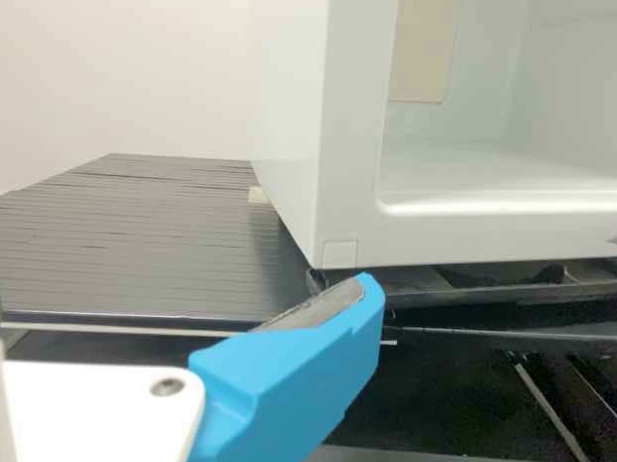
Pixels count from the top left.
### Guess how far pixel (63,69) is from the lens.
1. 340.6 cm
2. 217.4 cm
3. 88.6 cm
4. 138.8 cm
3.

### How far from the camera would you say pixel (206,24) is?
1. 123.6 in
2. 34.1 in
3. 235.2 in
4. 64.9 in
2.

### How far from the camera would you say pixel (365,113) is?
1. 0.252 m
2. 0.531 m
1.

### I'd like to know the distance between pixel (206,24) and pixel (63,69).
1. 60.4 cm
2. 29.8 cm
2.

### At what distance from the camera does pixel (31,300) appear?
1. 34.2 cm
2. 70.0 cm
1.

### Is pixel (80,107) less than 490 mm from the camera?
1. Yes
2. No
2.

